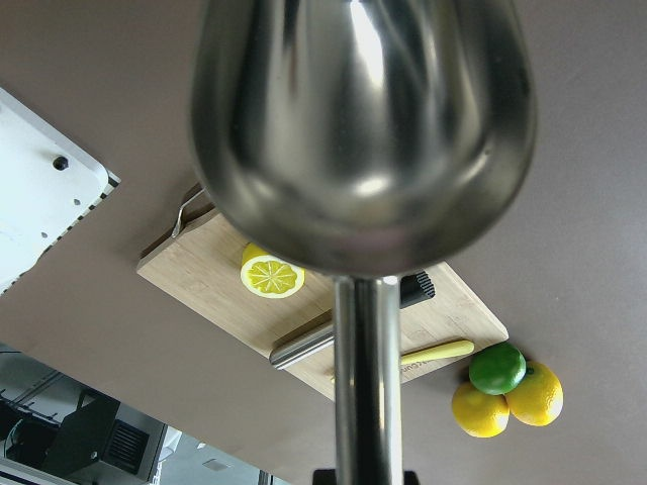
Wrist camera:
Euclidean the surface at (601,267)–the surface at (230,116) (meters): 0.47
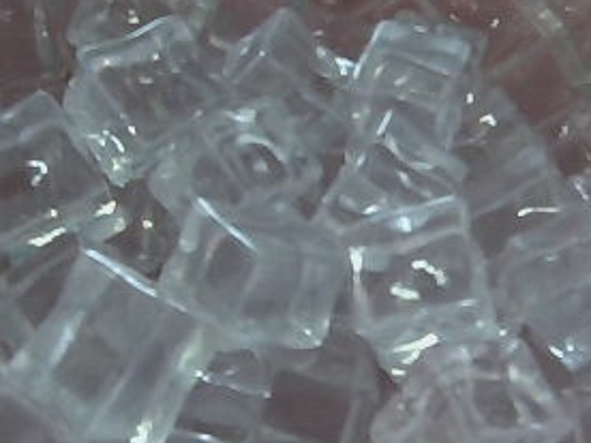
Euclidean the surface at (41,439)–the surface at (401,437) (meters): 0.05
